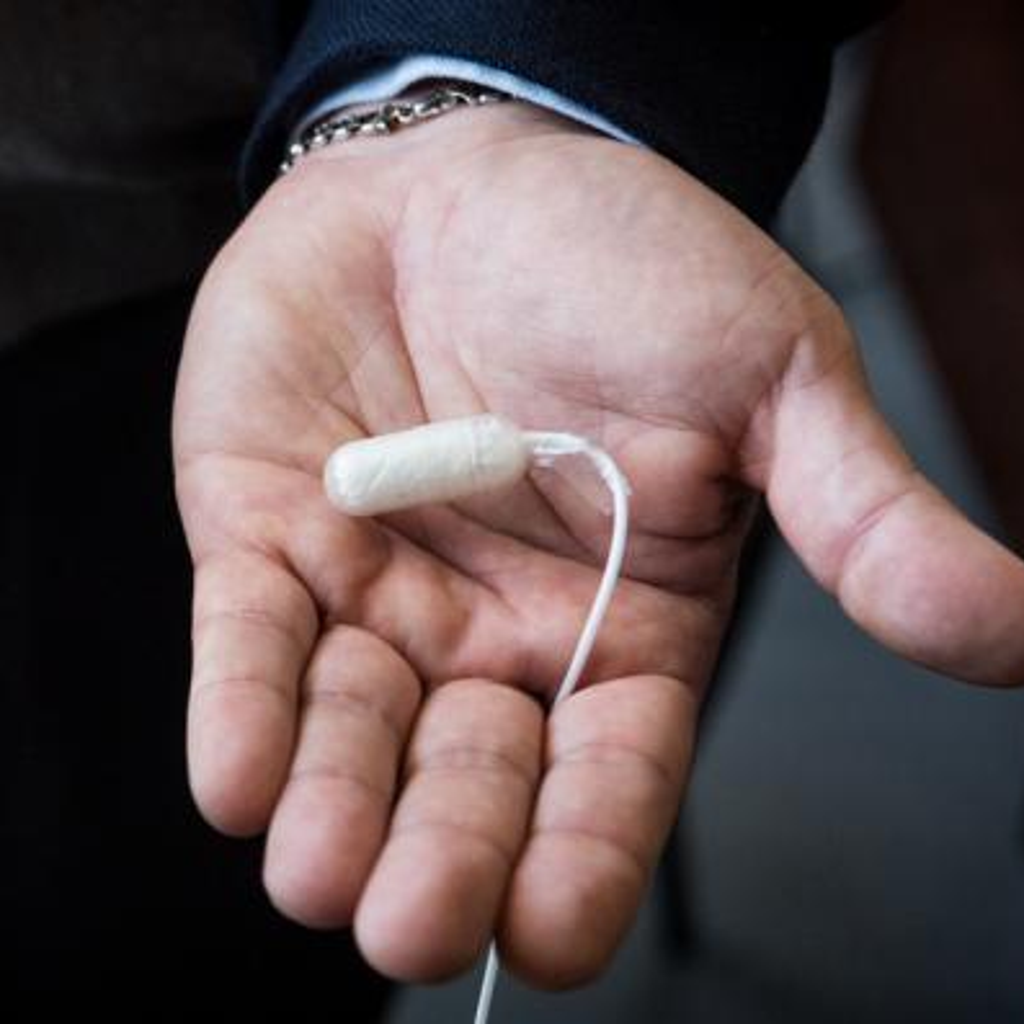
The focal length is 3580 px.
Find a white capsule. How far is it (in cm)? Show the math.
Location: (426, 465)
Edge pixels: (323, 486), (527, 444)
Size in pixels = sqrt((527 - 323)^2 + (486 - 444)^2) = 208 px
Physical size: about 3.2 cm
Distance from the camera = focal length * physical size / size in pixels = 3580 * 3.2 / 208 = 55.1 cm
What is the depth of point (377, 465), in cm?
55.1
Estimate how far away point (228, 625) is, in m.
0.535
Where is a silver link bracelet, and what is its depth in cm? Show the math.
Location: (388, 117)
Edge pixels: (282, 158), (509, 96)
Size in pixels = sqrt((509 - 282)^2 + (158 - 96)^2) = 235 px
Physical size: about 4.0 cm
Distance from the camera = focal length * physical size / size in pixels = 3580 * 4.0 / 235 = 60.9 cm
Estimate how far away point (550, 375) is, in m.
0.566
